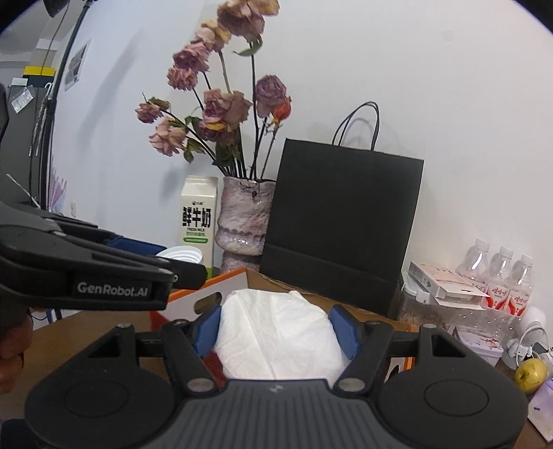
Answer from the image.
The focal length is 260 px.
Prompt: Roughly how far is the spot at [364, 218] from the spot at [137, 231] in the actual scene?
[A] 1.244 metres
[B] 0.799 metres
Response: [B]

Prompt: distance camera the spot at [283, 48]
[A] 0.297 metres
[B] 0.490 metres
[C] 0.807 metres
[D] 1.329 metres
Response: [B]

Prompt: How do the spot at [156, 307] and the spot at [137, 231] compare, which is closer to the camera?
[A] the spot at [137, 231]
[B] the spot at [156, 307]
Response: [B]

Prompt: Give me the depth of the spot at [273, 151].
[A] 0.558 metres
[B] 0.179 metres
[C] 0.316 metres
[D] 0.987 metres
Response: [A]

